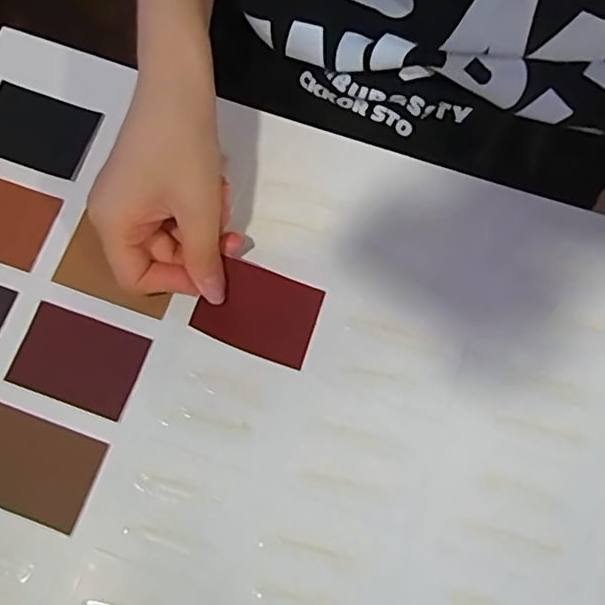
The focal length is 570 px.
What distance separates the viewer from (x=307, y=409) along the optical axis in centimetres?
31.3

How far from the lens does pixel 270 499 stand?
30.1 centimetres

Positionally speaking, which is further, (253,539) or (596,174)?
(596,174)

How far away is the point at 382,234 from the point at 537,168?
0.11 meters

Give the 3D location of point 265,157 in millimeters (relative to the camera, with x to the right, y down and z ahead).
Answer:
(-23, -88, 348)

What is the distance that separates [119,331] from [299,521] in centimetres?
14.2

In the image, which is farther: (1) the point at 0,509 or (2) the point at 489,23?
(1) the point at 0,509

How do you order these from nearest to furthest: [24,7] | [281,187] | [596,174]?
[281,187]
[596,174]
[24,7]

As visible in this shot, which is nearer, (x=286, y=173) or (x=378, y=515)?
(x=378, y=515)

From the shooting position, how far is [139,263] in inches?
11.55

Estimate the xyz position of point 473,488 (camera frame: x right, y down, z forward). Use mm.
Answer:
(89, 97, 303)

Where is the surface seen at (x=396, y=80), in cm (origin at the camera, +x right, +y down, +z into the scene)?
(5.3, -12.5, 32.6)

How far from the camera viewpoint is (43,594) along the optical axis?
0.28 m

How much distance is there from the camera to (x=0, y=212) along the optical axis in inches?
12.96

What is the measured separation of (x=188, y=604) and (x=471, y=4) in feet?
1.03

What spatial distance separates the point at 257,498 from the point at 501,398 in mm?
141

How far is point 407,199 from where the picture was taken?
1.133 ft

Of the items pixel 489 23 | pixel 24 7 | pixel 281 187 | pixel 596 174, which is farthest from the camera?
pixel 24 7

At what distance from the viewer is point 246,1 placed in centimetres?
31.2

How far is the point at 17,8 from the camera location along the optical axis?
2.027ft

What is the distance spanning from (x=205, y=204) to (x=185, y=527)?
0.17 metres

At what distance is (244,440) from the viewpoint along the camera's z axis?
12.08 inches

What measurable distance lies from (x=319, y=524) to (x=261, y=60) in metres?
0.28
